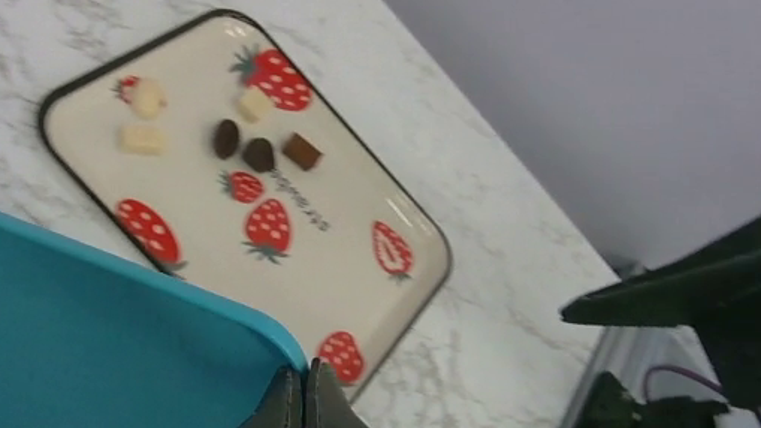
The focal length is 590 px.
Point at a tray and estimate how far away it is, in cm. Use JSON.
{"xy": [358, 259], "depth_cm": 57.2}
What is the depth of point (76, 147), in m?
0.47
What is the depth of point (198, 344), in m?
0.15
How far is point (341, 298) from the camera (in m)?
0.55
